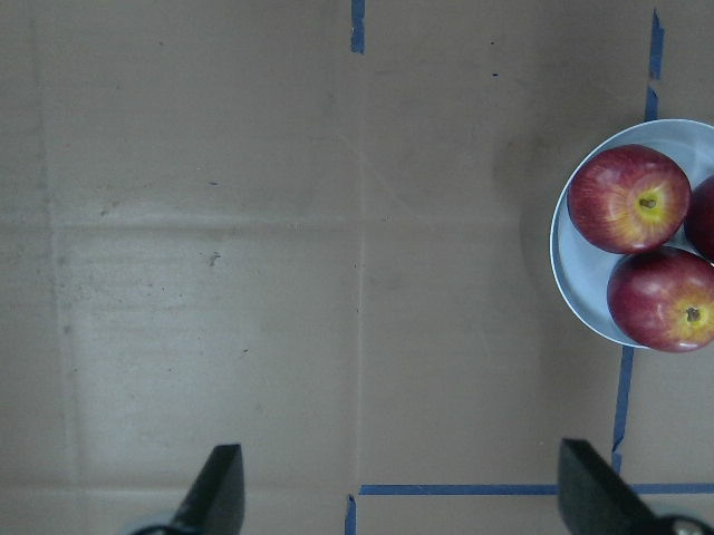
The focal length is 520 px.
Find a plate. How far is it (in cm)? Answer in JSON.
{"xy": [584, 266], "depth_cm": 42.0}
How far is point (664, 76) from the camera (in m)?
0.405
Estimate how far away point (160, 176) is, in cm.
41.0
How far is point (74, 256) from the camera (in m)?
0.418
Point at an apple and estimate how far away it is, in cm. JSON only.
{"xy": [628, 195], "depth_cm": 35.2}
